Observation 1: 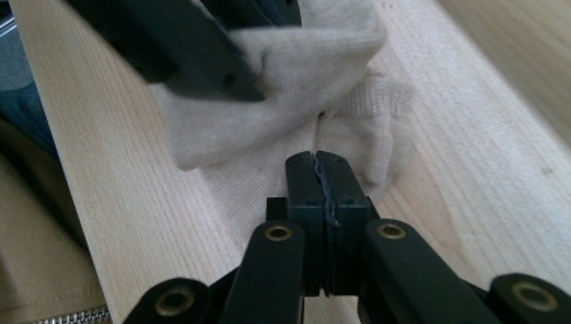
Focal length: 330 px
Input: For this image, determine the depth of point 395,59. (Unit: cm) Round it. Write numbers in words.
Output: Twelve centimetres
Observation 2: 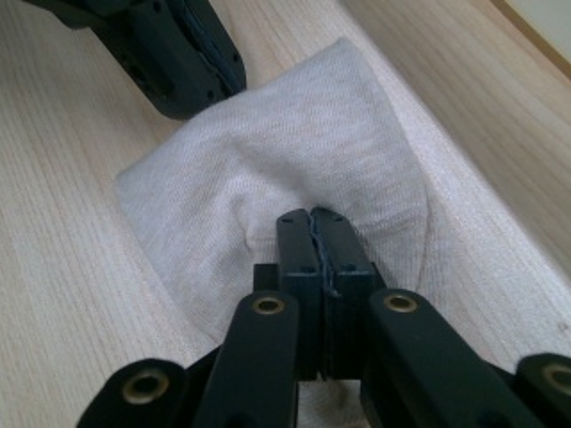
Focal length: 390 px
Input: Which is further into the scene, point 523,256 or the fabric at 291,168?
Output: Point 523,256
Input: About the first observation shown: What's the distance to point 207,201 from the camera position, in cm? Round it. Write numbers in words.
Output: Thirteen centimetres
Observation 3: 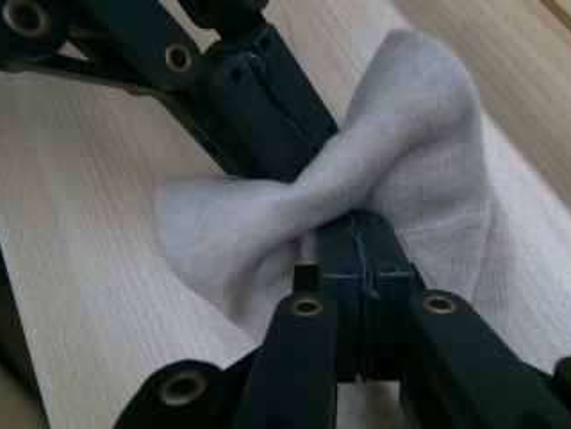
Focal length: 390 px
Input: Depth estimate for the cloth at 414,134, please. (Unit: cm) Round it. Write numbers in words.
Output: Eight centimetres
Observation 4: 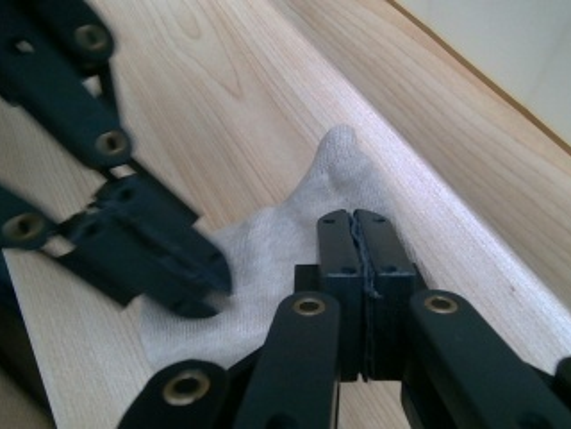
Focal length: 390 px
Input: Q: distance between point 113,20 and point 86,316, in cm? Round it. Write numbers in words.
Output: Sixteen centimetres
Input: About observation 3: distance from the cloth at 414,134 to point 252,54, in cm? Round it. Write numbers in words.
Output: Four centimetres
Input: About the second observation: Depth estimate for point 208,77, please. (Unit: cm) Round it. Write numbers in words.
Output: Eleven centimetres
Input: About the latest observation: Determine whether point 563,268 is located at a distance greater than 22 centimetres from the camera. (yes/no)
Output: No
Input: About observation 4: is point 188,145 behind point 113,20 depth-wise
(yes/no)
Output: No
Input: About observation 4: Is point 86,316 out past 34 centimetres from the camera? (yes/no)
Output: No
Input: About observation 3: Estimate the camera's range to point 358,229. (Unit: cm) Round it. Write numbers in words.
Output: Eight centimetres
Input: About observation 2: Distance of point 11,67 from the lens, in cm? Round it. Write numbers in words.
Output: Fifteen centimetres
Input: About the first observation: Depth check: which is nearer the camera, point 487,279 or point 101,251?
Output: Point 487,279
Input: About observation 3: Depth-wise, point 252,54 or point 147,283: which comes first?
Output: Point 252,54
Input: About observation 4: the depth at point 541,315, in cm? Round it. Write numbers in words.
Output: Twelve centimetres
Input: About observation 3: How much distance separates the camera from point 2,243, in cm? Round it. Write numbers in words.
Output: Fourteen centimetres
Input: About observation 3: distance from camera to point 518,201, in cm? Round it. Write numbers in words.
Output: Twelve centimetres
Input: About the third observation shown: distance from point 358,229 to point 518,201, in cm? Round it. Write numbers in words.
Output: Seven centimetres
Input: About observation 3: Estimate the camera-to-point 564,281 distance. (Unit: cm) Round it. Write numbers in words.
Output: Eleven centimetres
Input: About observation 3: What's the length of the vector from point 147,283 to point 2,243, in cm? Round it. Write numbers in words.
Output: Six centimetres
